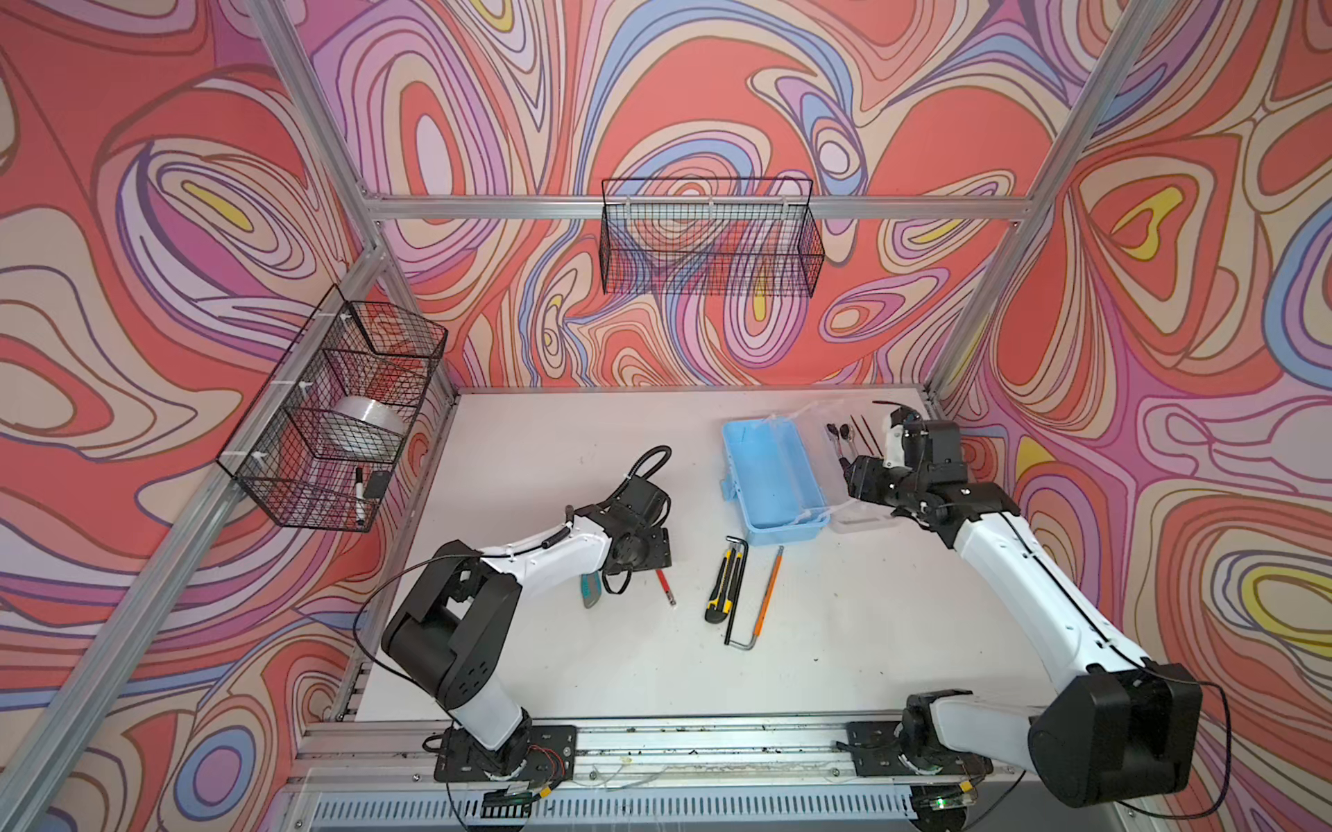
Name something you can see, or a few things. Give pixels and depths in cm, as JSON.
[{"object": "blue plastic tool box", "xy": [775, 496], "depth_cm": 104.1}, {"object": "yellow black utility knife", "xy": [721, 602], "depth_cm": 88.7}, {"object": "silver tape roll", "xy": [355, 412], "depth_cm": 74.9}, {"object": "black hex key", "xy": [744, 561], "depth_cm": 94.7}]
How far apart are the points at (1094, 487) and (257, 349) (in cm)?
124.9
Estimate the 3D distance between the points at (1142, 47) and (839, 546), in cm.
88.6
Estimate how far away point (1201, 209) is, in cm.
64.8
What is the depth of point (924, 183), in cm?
92.5
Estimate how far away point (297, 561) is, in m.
0.757
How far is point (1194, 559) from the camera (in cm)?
65.3
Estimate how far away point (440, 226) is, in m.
0.958
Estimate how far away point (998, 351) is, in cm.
105.9
